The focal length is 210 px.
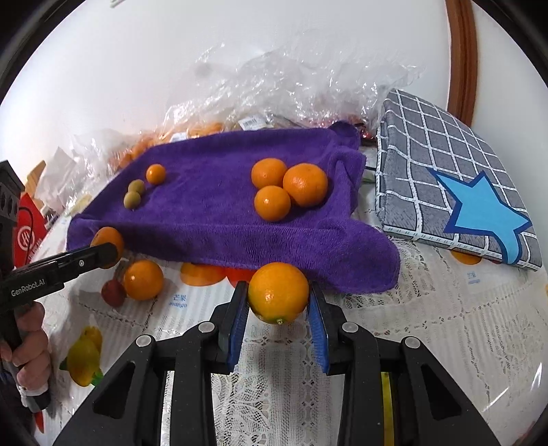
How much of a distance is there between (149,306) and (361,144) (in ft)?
1.171

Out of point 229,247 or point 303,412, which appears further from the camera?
point 229,247

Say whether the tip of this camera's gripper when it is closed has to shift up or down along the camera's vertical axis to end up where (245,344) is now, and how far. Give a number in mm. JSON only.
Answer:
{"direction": "down", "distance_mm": 34}

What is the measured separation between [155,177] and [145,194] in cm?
2.9

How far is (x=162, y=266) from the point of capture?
0.566ft

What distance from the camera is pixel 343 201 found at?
0.155 metres

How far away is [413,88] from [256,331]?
21.96 inches

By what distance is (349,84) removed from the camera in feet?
0.782

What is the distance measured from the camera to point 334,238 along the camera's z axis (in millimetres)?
124

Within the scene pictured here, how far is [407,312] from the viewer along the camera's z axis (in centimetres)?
11.8

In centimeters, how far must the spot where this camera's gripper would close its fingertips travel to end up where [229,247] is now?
4.8

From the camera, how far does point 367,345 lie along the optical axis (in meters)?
0.068

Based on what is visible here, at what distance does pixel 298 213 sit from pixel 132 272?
15.4 cm

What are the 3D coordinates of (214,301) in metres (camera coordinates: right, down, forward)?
(-0.045, 0.051, 0.145)

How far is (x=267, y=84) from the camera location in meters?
0.323

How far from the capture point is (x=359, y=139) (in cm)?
26.9

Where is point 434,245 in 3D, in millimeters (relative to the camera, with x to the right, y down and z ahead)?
(141, 12, 152)

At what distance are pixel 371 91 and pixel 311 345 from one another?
30.8cm

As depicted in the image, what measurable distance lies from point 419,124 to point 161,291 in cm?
39.1

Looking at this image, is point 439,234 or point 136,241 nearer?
point 439,234

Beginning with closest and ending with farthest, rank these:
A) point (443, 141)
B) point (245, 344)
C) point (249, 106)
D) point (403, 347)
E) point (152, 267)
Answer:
point (403, 347)
point (245, 344)
point (152, 267)
point (443, 141)
point (249, 106)

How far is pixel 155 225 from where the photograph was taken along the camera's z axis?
15.5 centimetres

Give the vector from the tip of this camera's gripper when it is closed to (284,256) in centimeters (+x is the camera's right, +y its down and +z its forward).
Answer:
(0.4, -2.1, 0.9)

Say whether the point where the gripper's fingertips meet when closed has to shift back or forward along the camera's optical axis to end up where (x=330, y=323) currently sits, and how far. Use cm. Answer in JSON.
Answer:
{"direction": "back", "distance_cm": 4.6}

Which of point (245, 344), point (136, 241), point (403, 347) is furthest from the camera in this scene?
point (136, 241)

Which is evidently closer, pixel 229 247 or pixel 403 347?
pixel 403 347

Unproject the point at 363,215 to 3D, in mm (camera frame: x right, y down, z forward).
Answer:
(83, -16, 192)
